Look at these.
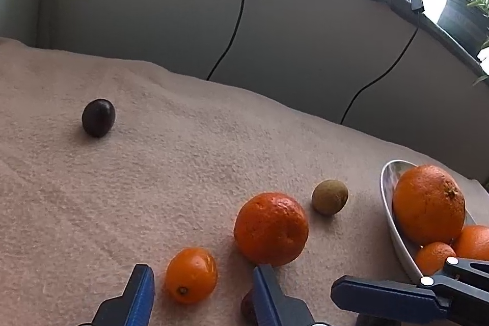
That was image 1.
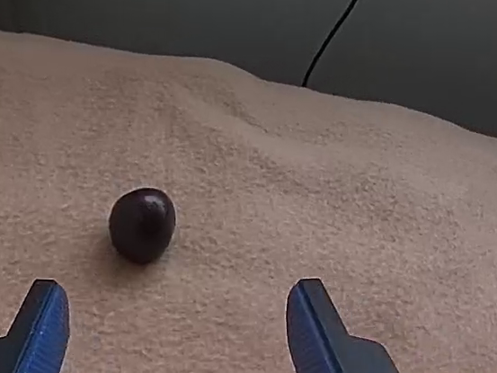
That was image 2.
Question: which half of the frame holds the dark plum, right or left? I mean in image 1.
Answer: Left.

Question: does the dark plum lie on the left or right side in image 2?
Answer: Left.

